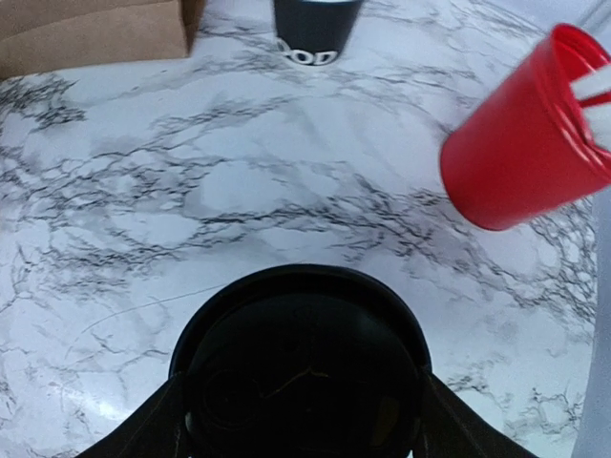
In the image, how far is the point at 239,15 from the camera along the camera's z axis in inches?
11.70

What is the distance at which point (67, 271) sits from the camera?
223 millimetres

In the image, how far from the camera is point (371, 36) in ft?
0.990

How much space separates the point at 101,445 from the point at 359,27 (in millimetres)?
378

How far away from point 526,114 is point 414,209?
0.122m

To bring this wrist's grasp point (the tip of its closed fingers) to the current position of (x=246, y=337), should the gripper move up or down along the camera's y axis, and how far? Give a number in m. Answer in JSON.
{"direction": "up", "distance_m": 0.020}

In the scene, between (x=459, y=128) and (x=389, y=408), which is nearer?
(x=389, y=408)

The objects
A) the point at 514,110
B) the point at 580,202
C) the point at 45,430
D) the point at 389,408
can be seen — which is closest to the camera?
the point at 389,408

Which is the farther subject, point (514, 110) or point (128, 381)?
point (128, 381)

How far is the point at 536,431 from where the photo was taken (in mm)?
216

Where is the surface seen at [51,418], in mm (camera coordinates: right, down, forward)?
(-209, 163, 191)

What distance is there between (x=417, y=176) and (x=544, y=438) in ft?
0.966

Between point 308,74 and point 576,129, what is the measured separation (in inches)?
8.88

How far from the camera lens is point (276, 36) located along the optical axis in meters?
0.255

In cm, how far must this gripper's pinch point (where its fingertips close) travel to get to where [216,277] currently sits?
15.3

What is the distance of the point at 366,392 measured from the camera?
0.276 feet

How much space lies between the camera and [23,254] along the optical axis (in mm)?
222

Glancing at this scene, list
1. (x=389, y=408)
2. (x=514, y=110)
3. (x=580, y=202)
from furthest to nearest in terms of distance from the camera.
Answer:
(x=580, y=202) > (x=514, y=110) > (x=389, y=408)

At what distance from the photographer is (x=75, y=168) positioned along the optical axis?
245mm

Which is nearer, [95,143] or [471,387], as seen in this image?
[471,387]

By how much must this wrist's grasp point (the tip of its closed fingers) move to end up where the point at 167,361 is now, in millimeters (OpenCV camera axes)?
(-96, 47, 122)

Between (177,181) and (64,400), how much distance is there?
209 mm

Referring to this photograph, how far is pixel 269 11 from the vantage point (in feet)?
0.987

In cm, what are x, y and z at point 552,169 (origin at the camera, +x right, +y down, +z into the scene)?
(15.1, -3.4, 15.3)

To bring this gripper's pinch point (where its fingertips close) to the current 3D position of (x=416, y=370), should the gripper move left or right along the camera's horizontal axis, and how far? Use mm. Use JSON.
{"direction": "right", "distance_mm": 34}

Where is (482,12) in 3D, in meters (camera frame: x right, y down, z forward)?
(0.255, -0.294, 0.339)

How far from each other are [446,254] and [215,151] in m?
0.206
